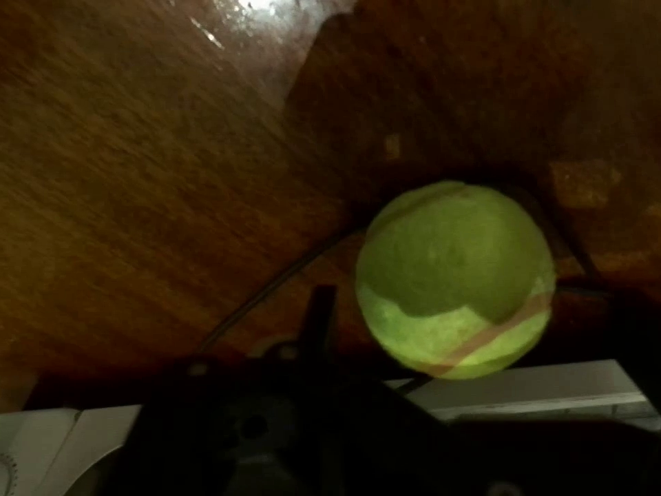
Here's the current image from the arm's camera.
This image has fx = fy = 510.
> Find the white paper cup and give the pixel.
not visible
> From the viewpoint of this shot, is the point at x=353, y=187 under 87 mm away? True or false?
false
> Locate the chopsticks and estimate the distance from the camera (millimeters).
not in this picture
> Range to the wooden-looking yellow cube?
not in this picture
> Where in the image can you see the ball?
x=454, y=275
